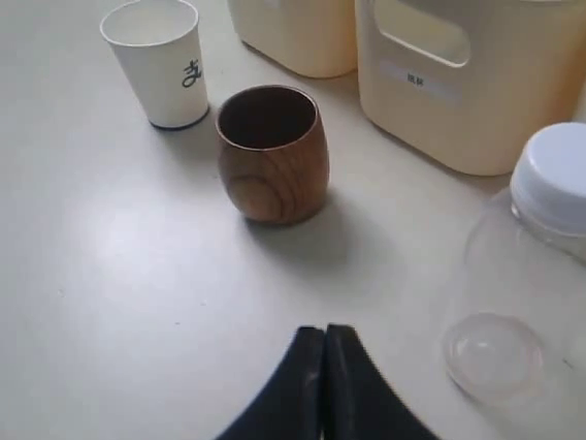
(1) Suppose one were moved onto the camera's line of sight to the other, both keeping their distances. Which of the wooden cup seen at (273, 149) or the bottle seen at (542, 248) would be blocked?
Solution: the wooden cup
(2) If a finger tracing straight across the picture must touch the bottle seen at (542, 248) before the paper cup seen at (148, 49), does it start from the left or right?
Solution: right
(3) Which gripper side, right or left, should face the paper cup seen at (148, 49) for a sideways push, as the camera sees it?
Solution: left
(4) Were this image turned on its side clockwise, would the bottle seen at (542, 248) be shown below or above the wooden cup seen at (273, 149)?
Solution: below
